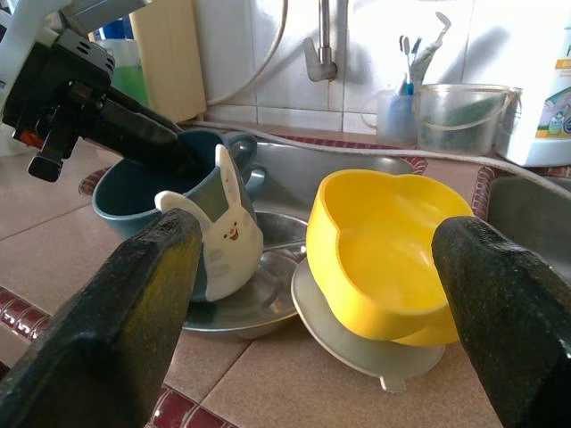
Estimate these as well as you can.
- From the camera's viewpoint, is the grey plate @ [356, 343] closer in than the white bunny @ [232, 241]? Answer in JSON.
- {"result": true}
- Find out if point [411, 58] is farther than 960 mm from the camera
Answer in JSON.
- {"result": false}
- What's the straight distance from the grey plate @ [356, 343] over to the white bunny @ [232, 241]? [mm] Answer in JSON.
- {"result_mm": 84}
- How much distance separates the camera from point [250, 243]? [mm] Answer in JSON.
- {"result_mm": 213}
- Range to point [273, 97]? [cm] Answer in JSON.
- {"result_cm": 70.9}
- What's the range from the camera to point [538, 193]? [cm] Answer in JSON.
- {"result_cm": 46.0}
